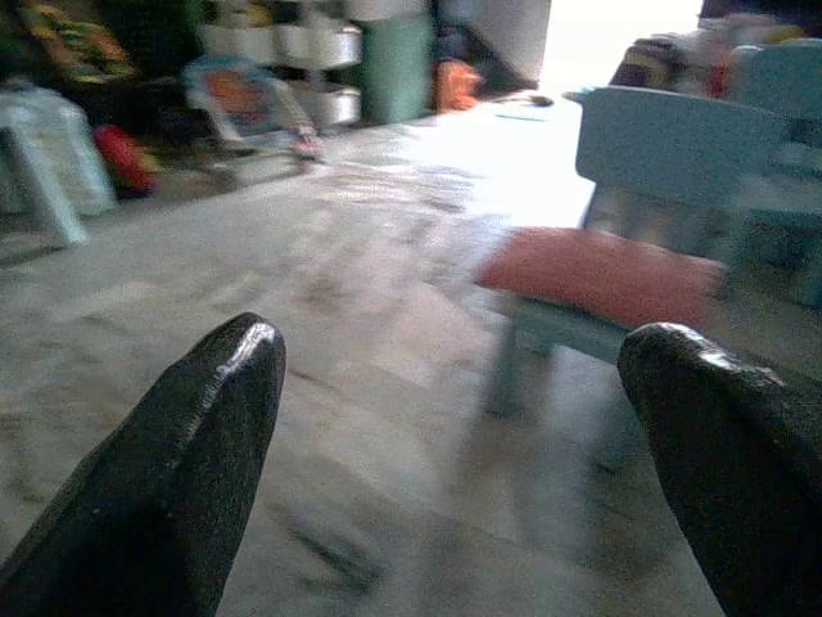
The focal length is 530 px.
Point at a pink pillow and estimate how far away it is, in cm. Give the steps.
Location: (632, 283)
Opposite edges: (500, 248), (706, 303)
Apparent size = sqrt((706 - 500)^2 + (303 - 248)^2) = 213 px
Physical size ≈ 38.9 cm
Distance from the camera = focal length * physical size / apparent size = 530 * 38.9 / 213 = 96.8 cm
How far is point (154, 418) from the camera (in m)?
0.067
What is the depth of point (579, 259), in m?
1.007
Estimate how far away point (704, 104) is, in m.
0.954
